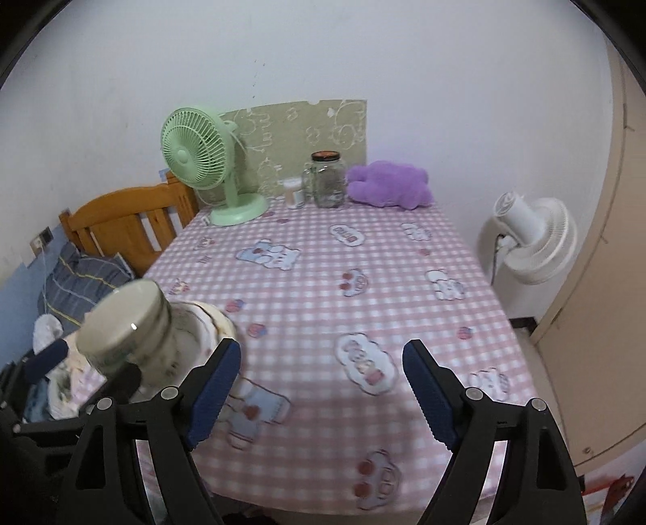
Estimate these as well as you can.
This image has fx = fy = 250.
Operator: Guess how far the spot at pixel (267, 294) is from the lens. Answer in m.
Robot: About 0.398 m.
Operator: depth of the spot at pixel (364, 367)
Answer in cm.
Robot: About 28.8 cm.
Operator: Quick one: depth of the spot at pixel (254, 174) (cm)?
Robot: About 68.4 cm.
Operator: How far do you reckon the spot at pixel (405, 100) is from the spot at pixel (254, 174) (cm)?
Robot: About 48.4 cm.
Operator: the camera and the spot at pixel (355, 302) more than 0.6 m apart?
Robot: No.
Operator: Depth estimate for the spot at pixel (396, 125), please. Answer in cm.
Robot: About 56.2 cm.
